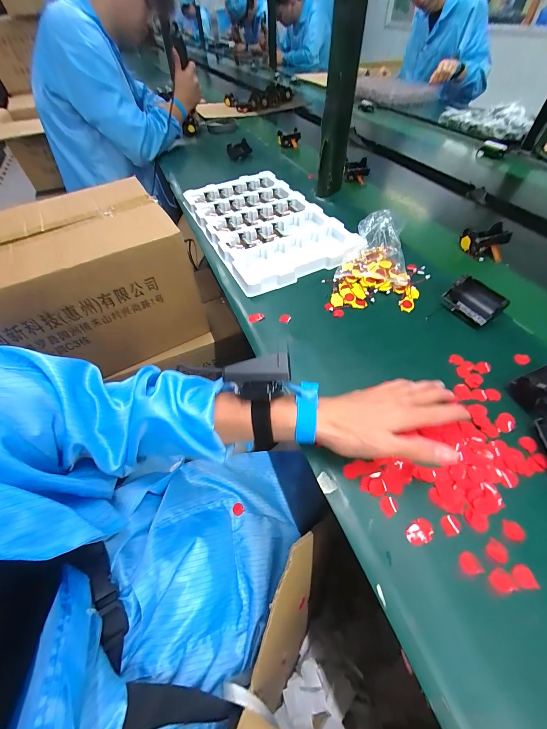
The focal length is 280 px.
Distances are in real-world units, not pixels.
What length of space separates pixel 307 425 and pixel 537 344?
1.106ft

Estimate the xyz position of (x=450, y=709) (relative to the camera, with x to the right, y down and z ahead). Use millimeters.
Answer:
(123, 239, 197)

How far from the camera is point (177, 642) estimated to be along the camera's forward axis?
27.8cm

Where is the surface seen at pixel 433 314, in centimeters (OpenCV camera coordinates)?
(24.1, -7.6, 42.8)

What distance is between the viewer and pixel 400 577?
246 mm

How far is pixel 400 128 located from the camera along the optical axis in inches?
43.83

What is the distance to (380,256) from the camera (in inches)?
19.64

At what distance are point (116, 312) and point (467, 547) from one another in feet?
2.070

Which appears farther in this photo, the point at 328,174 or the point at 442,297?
the point at 328,174

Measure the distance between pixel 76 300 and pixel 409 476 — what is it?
58.1 cm

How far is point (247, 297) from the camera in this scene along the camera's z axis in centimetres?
48.6

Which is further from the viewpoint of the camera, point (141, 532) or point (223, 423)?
point (141, 532)

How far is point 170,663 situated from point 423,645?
0.761 feet

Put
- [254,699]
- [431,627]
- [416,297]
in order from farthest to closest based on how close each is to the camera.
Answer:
[416,297], [254,699], [431,627]

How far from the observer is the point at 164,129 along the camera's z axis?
0.951 m

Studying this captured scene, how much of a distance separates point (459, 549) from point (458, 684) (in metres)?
0.089

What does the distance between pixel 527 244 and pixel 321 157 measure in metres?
0.461

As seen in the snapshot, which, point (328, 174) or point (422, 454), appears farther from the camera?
point (328, 174)

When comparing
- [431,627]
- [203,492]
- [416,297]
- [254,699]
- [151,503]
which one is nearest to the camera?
[431,627]

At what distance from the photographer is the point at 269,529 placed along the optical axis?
1.273 feet

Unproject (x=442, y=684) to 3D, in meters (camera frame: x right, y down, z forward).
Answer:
(0.122, 0.231, 0.206)

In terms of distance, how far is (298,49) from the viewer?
1455 millimetres

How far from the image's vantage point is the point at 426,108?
120.3 cm
